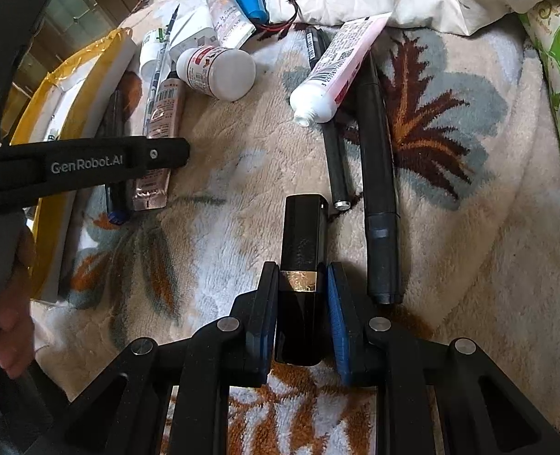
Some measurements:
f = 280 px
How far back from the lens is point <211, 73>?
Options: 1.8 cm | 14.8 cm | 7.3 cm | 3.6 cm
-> 14.8 cm
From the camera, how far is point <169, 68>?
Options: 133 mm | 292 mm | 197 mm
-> 197 mm
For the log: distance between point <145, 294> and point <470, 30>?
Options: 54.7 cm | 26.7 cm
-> 26.7 cm
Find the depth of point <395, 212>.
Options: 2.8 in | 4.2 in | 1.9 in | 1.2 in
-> 4.2 in
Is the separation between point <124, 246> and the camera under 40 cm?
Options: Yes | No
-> Yes
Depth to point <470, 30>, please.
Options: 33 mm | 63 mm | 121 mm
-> 121 mm
